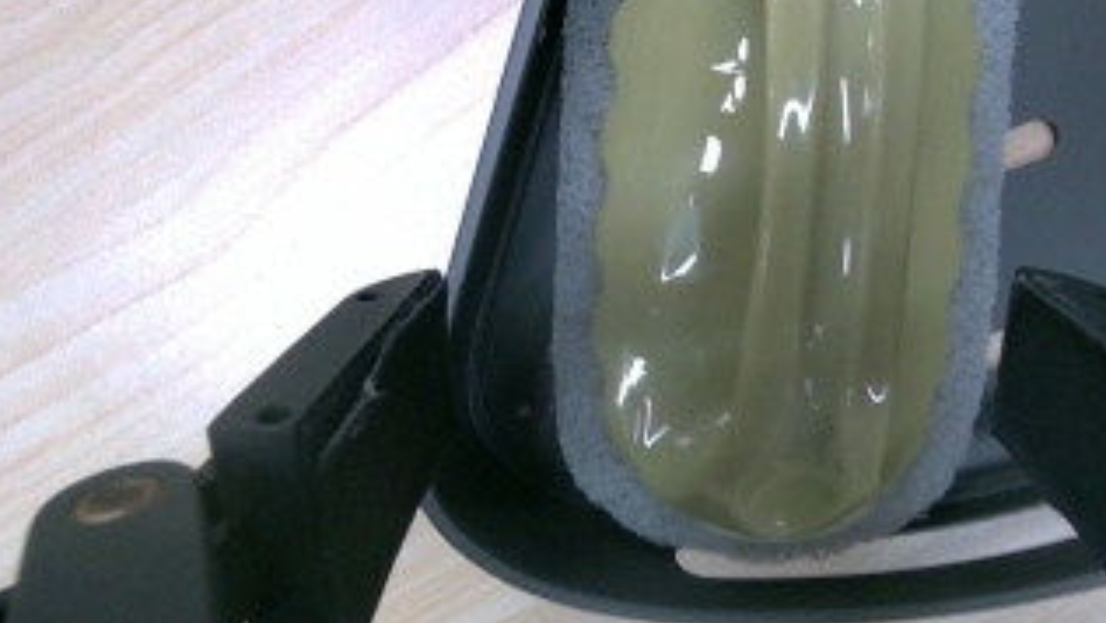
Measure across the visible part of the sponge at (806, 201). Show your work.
True span ~ 7.7 cm
Opposite edges: (557, 192), (994, 208)
Apparent span = sqrt((994 - 557)**2 + (208 - 192)**2) = 437 px
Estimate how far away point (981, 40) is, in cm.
13.2
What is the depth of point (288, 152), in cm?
15.4
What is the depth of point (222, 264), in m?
0.157
